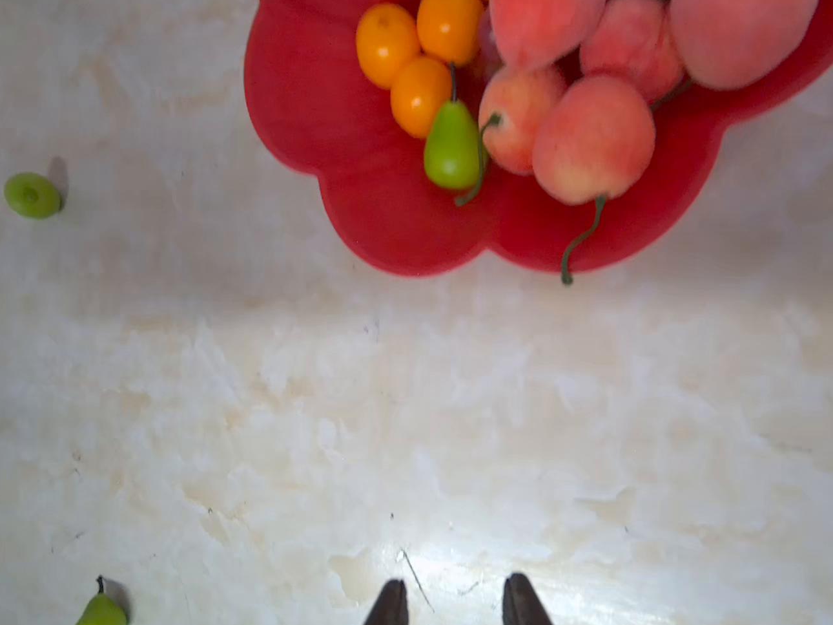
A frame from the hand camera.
1. If the robot was trying to centre the green fruit at pixel 30,191, did its aim overshoot to the right?
yes
2. Where should a text box go to avoid covering the green fruit at pixel 30,191, right or left?
right
